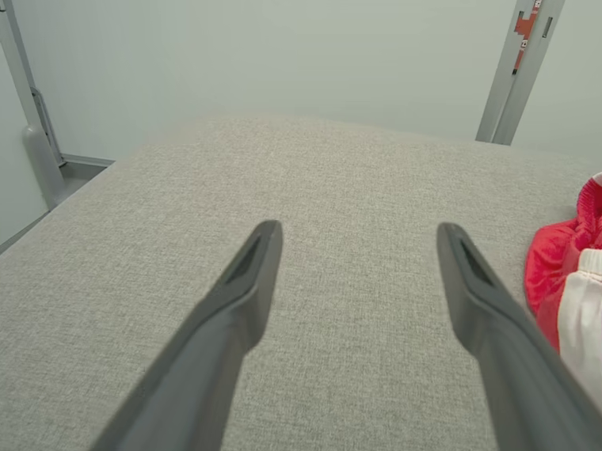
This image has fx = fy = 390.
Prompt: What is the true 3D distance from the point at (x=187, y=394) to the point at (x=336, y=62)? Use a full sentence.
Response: The estimated distance from the point at (x=336, y=62) to the point at (x=187, y=394) is 30 inches.

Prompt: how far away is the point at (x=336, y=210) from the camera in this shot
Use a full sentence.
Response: Seen from the camera, the point at (x=336, y=210) lies at a depth of 13 inches.

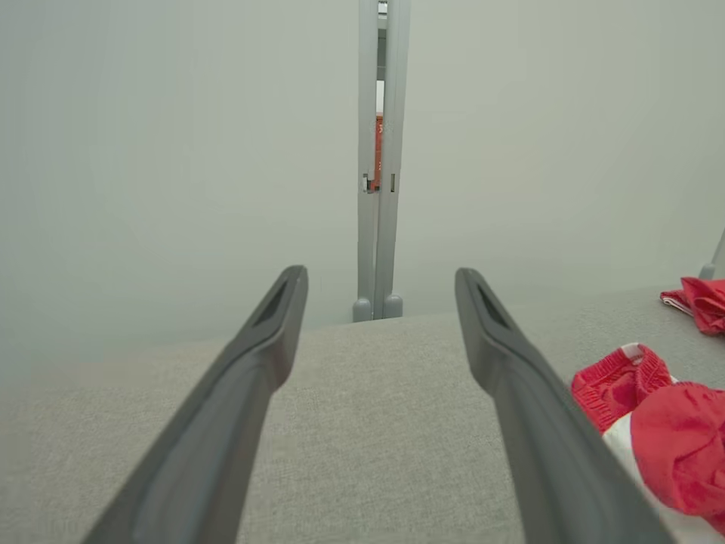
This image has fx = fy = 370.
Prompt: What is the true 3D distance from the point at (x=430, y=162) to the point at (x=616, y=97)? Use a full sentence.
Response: The estimated distance from the point at (x=616, y=97) to the point at (x=430, y=162) is 17 inches.

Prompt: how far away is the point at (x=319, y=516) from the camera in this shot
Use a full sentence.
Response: Seen from the camera, the point at (x=319, y=516) lies at a depth of 10 inches.

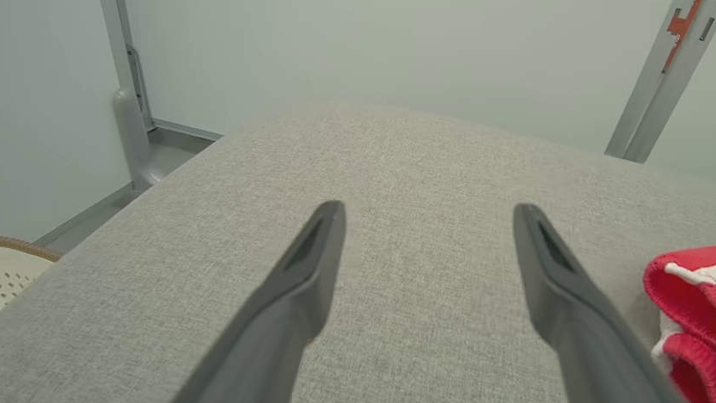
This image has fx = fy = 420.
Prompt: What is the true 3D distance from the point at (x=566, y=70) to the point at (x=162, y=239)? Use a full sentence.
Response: The estimated distance from the point at (x=162, y=239) to the point at (x=566, y=70) is 26 inches.

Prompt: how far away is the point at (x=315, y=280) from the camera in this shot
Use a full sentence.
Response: Seen from the camera, the point at (x=315, y=280) lies at a depth of 3 inches.

